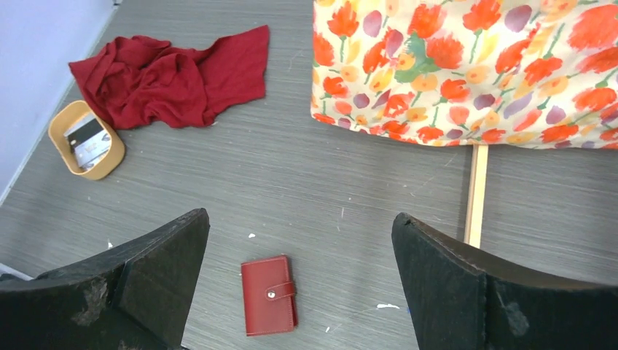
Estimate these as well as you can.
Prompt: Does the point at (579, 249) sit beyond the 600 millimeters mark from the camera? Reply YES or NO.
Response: NO

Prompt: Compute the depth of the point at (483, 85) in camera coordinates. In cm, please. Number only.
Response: 33.4

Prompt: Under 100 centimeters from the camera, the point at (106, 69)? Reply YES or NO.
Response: YES

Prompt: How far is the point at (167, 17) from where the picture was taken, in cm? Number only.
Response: 75.6

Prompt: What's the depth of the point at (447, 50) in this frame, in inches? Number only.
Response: 12.2

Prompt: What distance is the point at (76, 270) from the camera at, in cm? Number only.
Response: 8.0

